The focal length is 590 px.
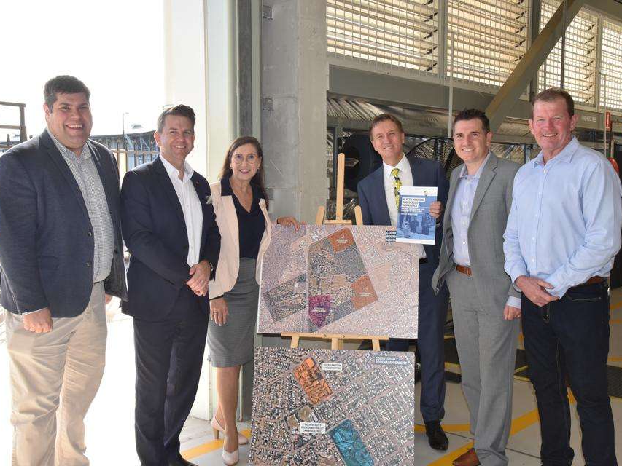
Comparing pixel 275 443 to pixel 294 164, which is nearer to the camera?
pixel 275 443

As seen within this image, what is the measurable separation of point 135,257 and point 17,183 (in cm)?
67

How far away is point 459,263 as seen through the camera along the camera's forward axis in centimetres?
323

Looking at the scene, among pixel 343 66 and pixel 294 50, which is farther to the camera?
pixel 343 66

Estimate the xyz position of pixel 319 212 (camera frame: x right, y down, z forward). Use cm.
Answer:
(5, -12, 341)

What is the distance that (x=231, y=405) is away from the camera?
134 inches

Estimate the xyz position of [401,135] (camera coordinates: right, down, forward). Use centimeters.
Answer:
(55, -59, 355)

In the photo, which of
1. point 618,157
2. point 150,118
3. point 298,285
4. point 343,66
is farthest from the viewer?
point 618,157

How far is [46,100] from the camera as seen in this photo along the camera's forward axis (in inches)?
105

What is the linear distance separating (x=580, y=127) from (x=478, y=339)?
6.35 meters

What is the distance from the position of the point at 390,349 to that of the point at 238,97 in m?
1.90

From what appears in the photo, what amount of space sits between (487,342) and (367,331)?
0.64 m

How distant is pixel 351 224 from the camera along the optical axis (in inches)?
133

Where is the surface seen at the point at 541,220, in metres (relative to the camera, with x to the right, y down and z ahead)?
(1.08, -0.06, 2.73)

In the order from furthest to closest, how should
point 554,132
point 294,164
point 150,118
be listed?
point 150,118 → point 294,164 → point 554,132

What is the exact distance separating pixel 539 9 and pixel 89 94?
22.2 ft

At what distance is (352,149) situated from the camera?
5.09 metres

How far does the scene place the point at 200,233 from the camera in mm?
3118

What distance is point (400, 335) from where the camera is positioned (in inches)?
127

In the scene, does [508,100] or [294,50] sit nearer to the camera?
[294,50]

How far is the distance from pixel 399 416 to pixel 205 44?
2574 mm

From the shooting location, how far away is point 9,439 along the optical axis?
379 centimetres

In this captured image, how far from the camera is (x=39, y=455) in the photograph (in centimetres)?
263
